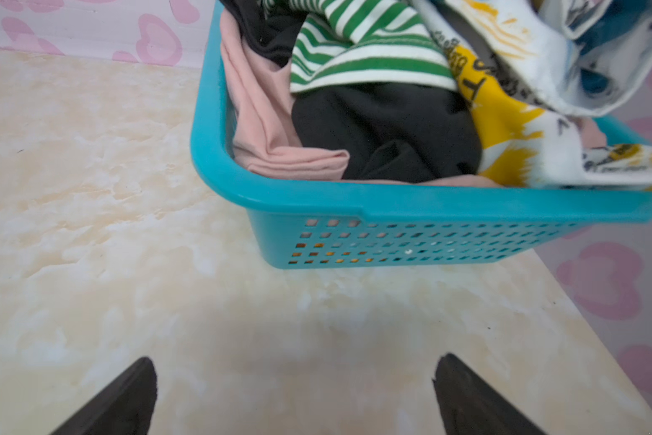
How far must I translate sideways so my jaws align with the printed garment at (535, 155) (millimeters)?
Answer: Right 99 mm.
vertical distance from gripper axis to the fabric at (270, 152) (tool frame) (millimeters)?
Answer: Up 54 mm.
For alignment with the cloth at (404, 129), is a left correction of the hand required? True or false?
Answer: False.
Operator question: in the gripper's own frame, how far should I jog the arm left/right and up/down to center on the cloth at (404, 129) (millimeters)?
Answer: Right 48 mm / up 62 mm.
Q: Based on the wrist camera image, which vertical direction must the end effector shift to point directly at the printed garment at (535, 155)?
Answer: Up.
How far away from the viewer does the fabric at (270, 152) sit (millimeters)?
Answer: 118 mm.
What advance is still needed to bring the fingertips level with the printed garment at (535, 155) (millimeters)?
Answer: 48 mm.
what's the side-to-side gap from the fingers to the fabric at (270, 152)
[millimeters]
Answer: Left 8 mm.
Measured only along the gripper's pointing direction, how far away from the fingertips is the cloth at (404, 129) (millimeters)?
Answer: 58 mm.
